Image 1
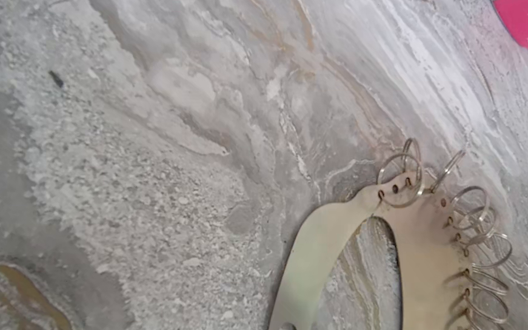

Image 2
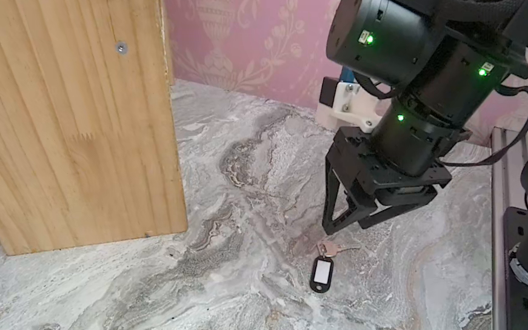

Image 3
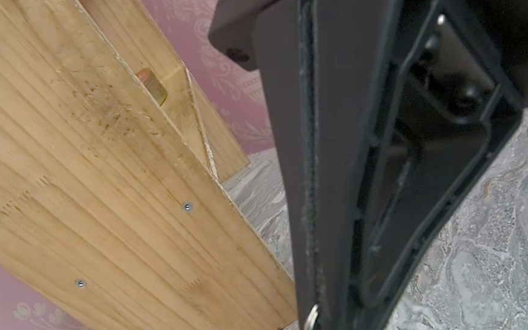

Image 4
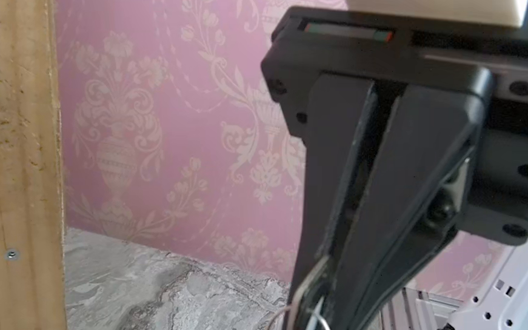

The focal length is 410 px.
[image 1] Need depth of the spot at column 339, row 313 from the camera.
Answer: 166 millimetres
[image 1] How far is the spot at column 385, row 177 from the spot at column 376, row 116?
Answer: 28 millimetres
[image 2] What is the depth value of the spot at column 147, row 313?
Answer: 393 millimetres
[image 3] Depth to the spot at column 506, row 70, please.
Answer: 105 millimetres
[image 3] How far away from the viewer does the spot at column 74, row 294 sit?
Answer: 398 millimetres
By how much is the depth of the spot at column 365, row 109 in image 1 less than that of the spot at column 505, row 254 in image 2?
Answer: 261 millimetres
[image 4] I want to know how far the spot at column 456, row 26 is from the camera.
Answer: 121 millimetres
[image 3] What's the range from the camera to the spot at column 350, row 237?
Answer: 86 millimetres
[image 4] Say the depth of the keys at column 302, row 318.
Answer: 104 millimetres
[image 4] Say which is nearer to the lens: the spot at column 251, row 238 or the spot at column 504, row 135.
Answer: the spot at column 504, row 135
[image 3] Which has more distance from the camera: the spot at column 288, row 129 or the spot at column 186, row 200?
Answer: the spot at column 186, row 200
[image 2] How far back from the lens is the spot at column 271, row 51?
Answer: 793 millimetres
